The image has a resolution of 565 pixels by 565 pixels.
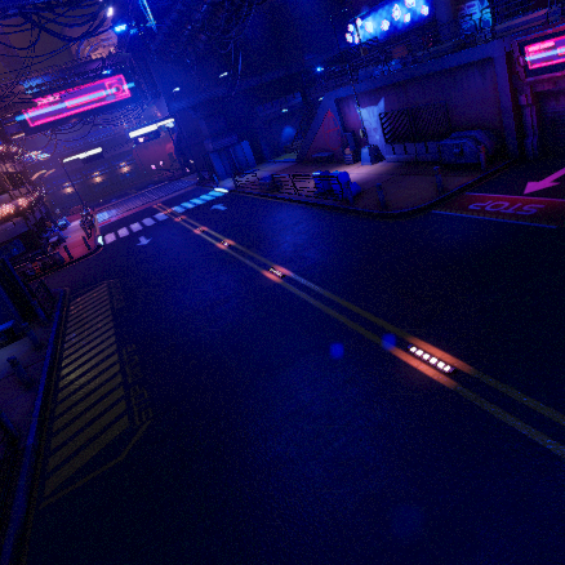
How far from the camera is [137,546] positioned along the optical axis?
22.4 ft

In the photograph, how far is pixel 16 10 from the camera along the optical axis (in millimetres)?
21190

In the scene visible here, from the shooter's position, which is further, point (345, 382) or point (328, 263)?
point (328, 263)

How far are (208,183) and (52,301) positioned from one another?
23.1 metres

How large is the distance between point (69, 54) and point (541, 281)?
9442cm

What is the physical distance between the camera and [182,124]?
55.1 m

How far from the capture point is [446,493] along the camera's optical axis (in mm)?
5761

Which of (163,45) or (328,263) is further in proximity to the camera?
(163,45)

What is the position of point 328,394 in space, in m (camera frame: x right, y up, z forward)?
(0.92, -2.16, 8.29)

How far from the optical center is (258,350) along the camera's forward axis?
1060 centimetres

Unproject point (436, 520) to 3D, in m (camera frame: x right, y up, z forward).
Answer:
(2.00, -3.04, 5.51)

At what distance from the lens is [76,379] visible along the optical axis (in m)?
12.6

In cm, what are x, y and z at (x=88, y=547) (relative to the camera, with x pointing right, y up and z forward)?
(-311, -424, 713)

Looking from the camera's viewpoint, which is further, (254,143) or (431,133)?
(254,143)

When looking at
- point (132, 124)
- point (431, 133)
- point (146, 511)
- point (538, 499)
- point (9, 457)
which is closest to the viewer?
point (538, 499)

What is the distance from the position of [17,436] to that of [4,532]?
302 cm

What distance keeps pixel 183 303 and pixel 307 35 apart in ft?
116

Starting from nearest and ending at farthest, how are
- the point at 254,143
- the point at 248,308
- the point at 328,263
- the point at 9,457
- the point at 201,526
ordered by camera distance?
the point at 201,526
the point at 9,457
the point at 248,308
the point at 328,263
the point at 254,143

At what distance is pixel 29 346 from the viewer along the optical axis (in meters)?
16.0

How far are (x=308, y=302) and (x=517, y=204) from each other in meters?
7.62

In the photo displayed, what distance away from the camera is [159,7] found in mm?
23864

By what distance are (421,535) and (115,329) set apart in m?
12.5

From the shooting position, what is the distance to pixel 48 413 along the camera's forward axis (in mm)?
11428
